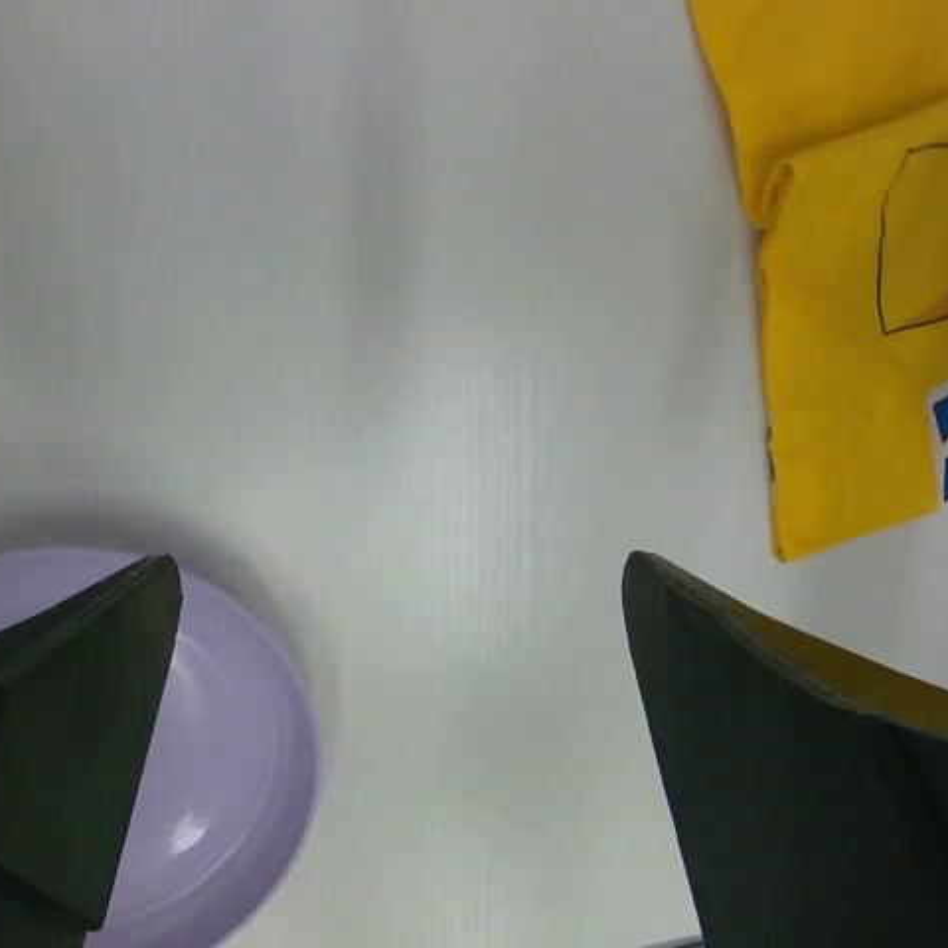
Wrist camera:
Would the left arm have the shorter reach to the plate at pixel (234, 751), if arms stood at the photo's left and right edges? yes
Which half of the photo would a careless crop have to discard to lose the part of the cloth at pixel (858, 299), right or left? right
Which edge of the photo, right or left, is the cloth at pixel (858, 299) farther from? left
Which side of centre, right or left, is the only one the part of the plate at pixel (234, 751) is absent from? right
